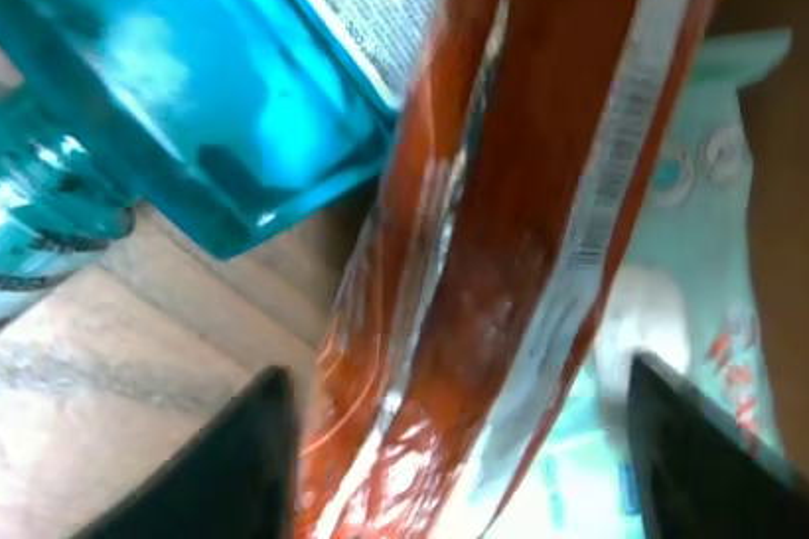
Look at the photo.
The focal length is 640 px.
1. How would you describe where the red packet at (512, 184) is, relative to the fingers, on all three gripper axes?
0.4 inches to the right, 1.4 inches up and 0.3 inches forward
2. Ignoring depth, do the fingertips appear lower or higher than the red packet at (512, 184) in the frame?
lower
